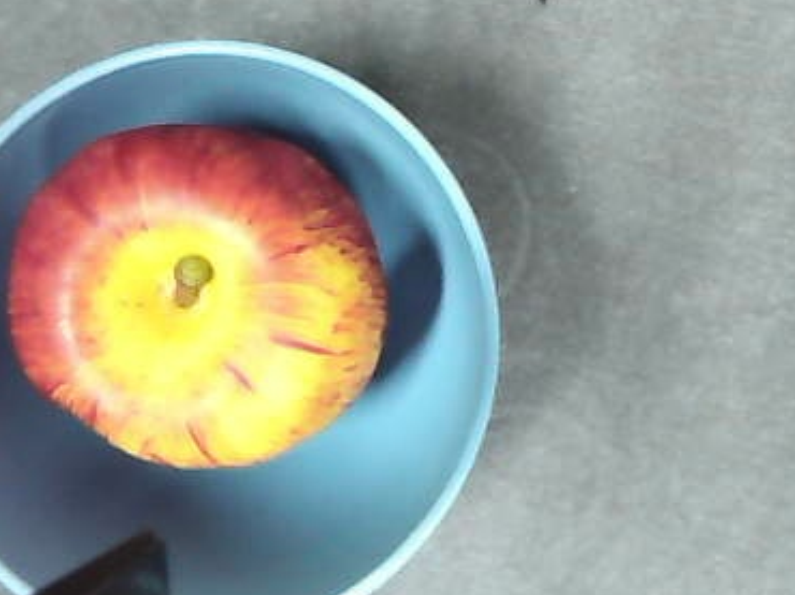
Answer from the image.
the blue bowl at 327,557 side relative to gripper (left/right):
left
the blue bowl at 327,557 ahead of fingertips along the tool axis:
7 cm
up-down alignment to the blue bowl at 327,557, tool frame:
down: 5 cm
